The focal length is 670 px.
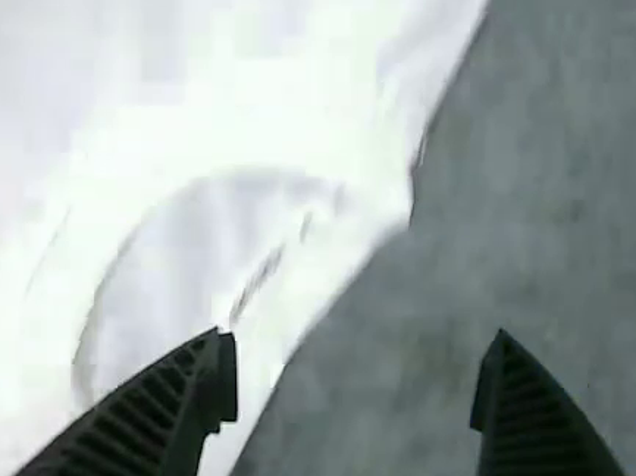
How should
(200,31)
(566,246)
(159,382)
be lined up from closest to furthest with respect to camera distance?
(159,382) → (200,31) → (566,246)

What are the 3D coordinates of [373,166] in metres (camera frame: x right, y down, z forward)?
(0.015, -0.019, 0.185)

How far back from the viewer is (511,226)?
0.199 meters

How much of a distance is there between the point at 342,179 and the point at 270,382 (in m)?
0.068

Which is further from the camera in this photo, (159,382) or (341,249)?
(341,249)

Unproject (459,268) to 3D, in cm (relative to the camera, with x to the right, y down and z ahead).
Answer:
(4.2, 0.9, 20.1)

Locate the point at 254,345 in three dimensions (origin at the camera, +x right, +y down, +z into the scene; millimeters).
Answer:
(-19, 33, 201)

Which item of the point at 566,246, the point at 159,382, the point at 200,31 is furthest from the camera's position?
the point at 566,246

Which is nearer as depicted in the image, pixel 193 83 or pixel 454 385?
pixel 193 83

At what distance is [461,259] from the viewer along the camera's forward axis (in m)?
0.200

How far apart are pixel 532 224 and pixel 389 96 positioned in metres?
0.058

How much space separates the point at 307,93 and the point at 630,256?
0.110 metres

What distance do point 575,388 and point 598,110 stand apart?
90 mm

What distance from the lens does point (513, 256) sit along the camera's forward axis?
0.663ft

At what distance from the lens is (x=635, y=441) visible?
9.19 inches

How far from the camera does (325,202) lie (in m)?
0.187

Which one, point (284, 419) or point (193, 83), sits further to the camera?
point (284, 419)

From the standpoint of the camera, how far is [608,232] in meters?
0.203

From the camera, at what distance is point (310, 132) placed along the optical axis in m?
0.179

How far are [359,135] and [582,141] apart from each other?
0.063 metres

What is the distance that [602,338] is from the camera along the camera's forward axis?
21.6cm

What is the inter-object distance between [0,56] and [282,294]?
9.7cm

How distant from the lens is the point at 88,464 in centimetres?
9.1
